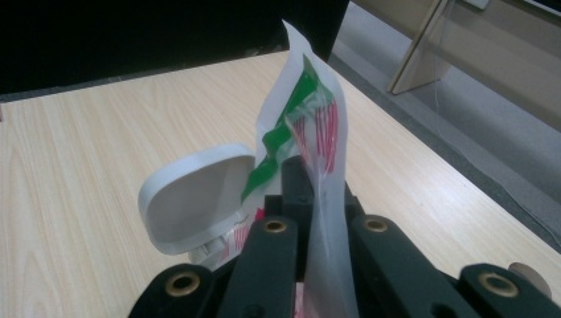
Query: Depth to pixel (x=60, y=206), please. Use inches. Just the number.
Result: 11.9
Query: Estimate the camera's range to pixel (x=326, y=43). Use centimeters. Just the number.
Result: 139.8
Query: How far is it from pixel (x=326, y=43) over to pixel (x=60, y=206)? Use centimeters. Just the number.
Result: 133.7
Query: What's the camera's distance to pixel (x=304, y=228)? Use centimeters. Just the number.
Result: 8.0
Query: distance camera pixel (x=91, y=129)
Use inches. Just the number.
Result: 14.8
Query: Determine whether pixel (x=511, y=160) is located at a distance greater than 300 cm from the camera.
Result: Nope
